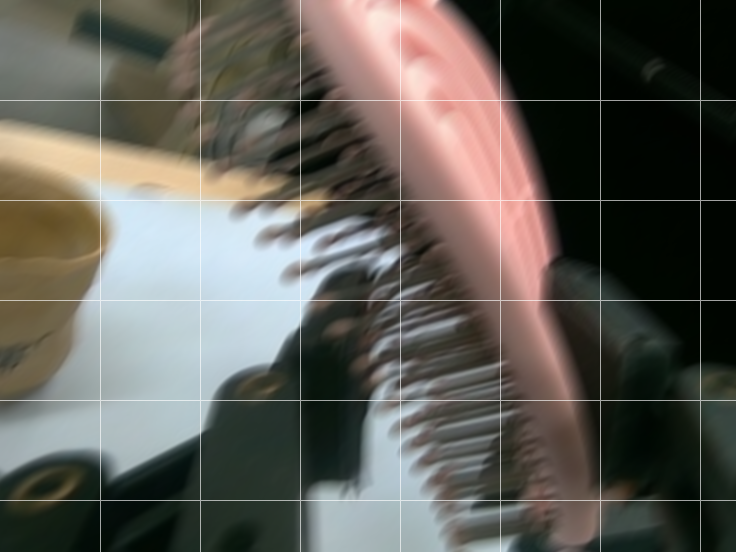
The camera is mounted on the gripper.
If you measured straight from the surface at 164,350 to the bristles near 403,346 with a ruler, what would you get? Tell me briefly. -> The surface at 164,350 and the bristles near 403,346 sit about 24.1 centimetres from each other.
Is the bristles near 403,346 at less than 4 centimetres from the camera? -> no
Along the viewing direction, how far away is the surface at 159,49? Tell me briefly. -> Looking through the camera, the surface at 159,49 is about 136.7 centimetres away.
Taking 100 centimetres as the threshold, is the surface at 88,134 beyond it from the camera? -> yes
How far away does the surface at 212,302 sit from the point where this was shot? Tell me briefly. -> In this image, the depth of the surface at 212,302 is roughly 34.0 centimetres.
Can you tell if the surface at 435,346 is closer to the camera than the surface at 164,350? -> yes
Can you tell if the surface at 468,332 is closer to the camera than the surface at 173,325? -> yes
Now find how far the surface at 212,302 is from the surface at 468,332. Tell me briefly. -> The distance separating the surface at 468,332 and the surface at 212,302 is roughly 29.1 centimetres.
